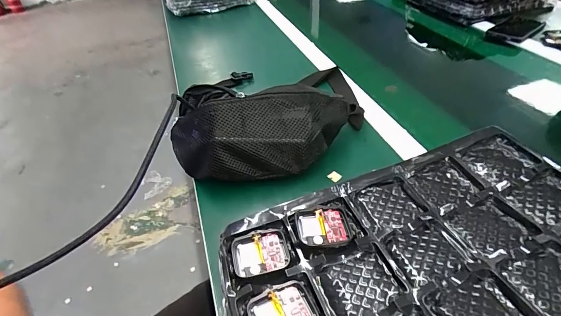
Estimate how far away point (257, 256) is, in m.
0.252
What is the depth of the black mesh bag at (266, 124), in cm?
47.4
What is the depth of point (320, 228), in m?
0.262
